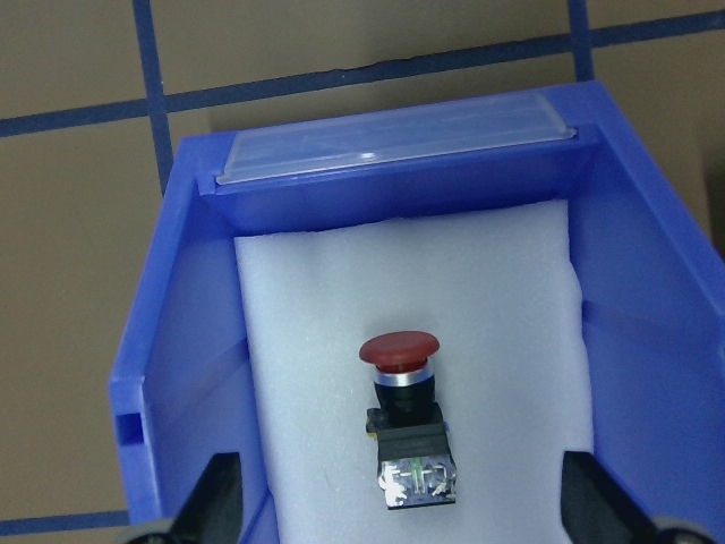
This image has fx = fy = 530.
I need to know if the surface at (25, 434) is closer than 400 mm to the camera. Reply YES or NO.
YES
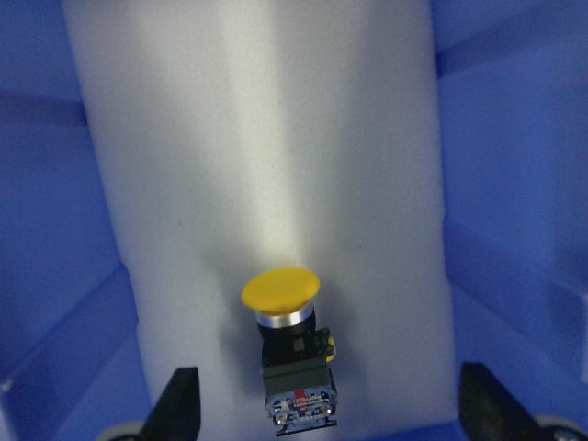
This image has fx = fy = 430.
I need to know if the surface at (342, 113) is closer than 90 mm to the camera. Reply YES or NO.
NO
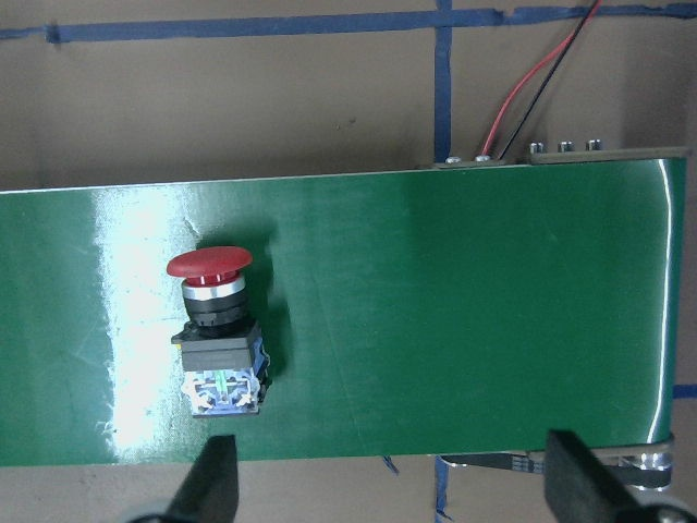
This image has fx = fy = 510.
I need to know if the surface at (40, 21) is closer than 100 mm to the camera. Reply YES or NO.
NO
